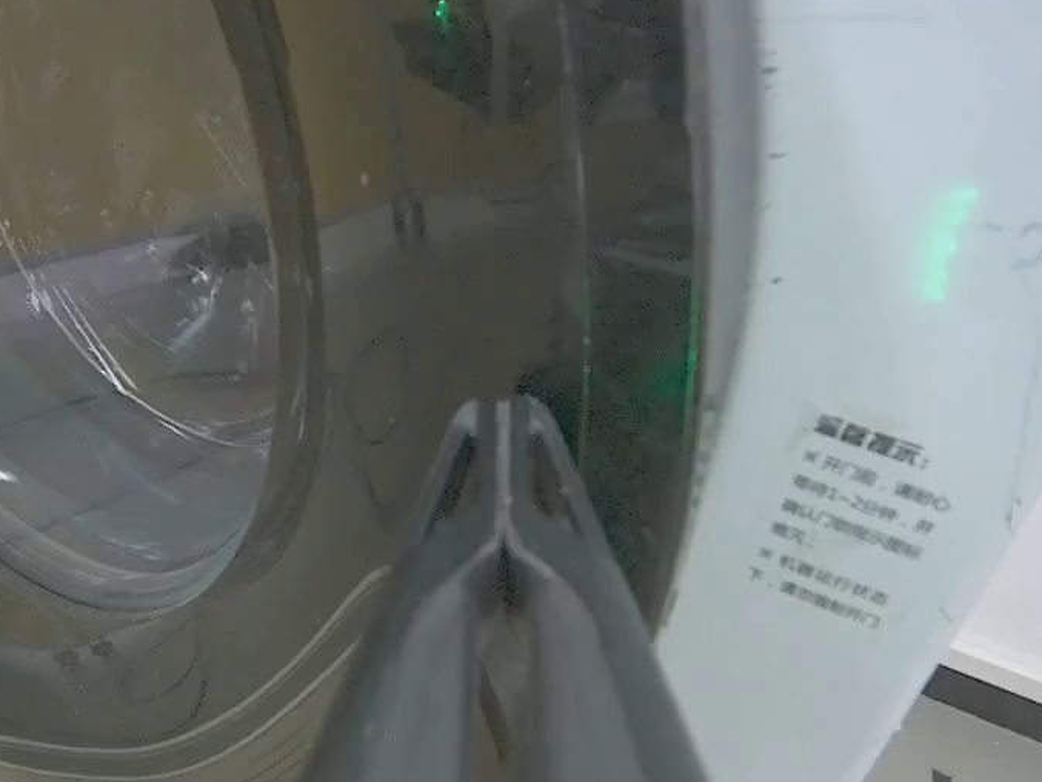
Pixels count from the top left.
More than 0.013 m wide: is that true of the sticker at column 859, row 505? Yes.
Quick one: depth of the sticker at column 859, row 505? 15.7 cm.
